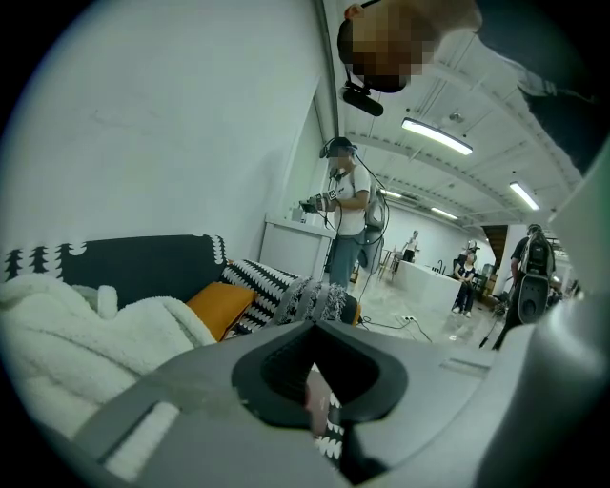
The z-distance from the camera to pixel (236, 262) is 56.8 cm.
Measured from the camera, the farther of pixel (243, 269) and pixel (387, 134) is pixel (387, 134).
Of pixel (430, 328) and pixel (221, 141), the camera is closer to pixel (221, 141).
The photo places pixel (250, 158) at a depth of 64.1 cm.
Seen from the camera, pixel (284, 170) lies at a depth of 103.3 cm.
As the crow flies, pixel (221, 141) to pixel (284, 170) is 63.5 cm.
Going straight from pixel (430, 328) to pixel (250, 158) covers 228.1 cm.
